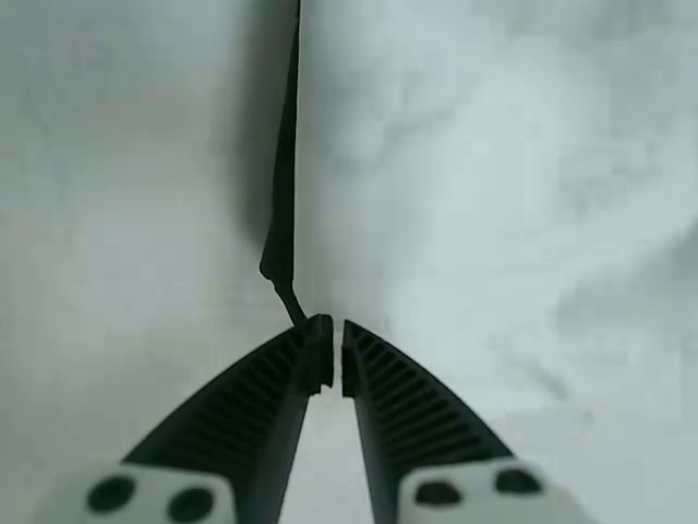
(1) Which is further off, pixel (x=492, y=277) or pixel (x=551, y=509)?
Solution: Pixel (x=492, y=277)
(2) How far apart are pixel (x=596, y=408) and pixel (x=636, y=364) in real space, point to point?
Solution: Around 2.7 centimetres
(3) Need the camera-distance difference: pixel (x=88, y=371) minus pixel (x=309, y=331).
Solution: Around 7.2 centimetres
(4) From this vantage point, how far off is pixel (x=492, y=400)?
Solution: Around 21.6 centimetres
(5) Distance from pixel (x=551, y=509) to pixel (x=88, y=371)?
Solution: Around 18.6 centimetres
